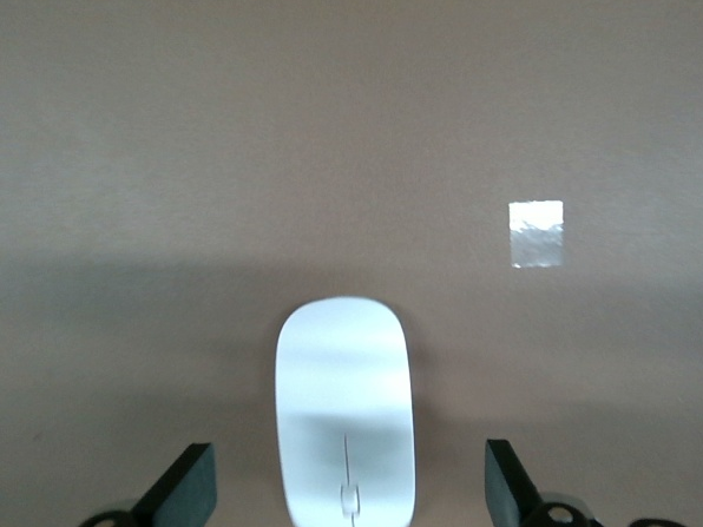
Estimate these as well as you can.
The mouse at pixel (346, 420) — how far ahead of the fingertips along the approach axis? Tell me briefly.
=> Still 1.6 inches.
